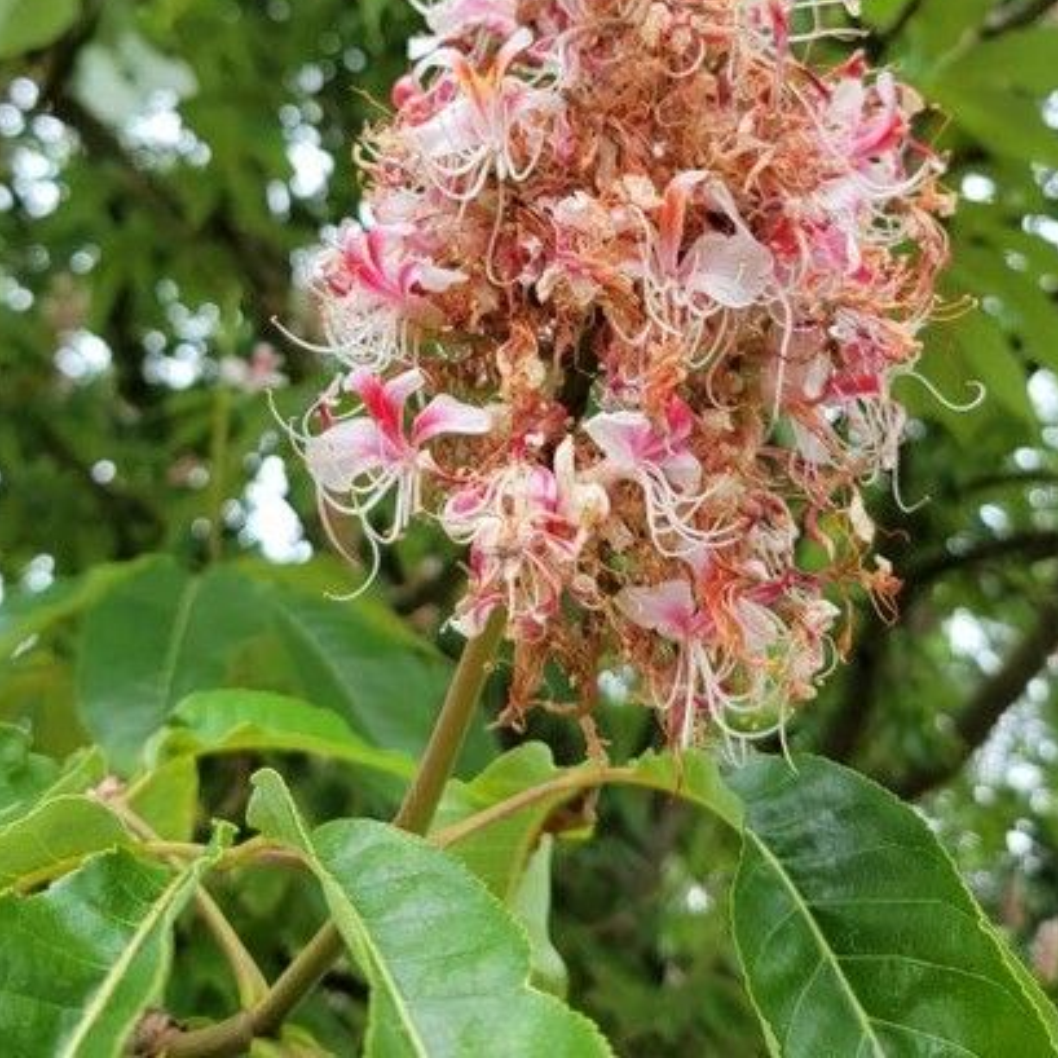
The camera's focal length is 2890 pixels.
Calculate the distance from the reddish-brown flower part at [637, 280] to the green leaf at [45, 971]. Give it in millimeters.
169
How far from the tree branch at [402, 818] is point [554, 68] (millimeters)?
158
Which sits closer to the camera, the reddish-brown flower part or point [955, 27], in this frame?
reddish-brown flower part
Depth to the green leaf at [45, 971], please. Give it in millimeters.
522
how far away is the tree branch at [402, 818] from the camera in this shot
Give it in millimeters.
597
What is the direct line distance between point [337, 681] and point [955, 27] (millimeters)?
288
